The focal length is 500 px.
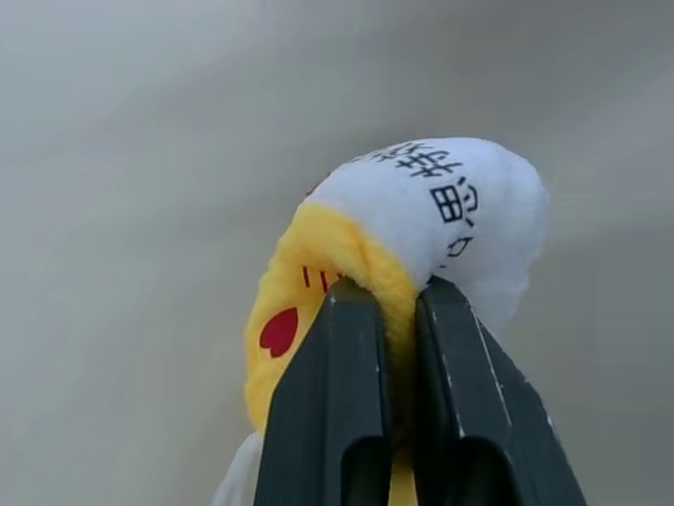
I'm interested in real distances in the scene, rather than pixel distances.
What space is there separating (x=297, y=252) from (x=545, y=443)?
0.06 meters

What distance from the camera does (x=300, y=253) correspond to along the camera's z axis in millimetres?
95

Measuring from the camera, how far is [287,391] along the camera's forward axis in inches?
2.55

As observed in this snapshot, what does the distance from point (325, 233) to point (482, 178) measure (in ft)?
0.11

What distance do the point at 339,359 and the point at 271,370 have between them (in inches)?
1.83

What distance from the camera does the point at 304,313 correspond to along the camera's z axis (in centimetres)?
10.1

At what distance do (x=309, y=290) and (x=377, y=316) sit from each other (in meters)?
0.03

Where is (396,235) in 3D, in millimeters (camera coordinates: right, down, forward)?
(10, -3, 81)

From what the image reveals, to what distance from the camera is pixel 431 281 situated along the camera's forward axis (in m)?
0.08

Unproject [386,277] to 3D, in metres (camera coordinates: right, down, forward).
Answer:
(0.008, 0.004, 0.078)

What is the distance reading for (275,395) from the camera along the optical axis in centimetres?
6.5

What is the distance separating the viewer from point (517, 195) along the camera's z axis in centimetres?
10.0

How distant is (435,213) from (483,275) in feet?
0.07

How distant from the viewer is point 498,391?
62 millimetres

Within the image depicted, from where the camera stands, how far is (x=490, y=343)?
0.07 metres

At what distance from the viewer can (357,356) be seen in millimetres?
64

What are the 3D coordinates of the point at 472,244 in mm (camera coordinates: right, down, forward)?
(25, -2, 93)
